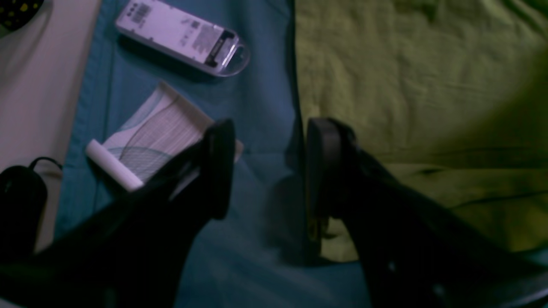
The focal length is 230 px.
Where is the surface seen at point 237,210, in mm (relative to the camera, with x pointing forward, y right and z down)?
(218, -38, 50)

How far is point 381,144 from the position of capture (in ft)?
0.730

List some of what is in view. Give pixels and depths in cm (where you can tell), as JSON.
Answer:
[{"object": "teal table", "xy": [265, 85], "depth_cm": 24.2}, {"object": "clear plastic case", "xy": [183, 38]}, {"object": "white patterned card", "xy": [149, 136], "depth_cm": 23.4}]

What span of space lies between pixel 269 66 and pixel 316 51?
0.052 m

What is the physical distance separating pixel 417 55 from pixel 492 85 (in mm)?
78

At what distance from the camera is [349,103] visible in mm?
232

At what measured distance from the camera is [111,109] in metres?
0.240

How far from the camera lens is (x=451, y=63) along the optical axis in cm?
23.6

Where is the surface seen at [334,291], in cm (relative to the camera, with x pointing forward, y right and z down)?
(20.0, 4.8, 11.6)

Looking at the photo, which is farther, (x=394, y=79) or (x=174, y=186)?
(x=394, y=79)

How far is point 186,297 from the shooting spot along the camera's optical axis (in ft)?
0.676

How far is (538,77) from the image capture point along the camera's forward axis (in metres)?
0.228

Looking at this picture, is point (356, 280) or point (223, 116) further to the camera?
point (223, 116)

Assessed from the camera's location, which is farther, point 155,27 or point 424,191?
point 155,27

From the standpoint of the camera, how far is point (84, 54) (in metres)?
0.267

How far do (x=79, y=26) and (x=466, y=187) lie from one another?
453 mm

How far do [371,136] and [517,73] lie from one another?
165 millimetres

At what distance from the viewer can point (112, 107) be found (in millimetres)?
241
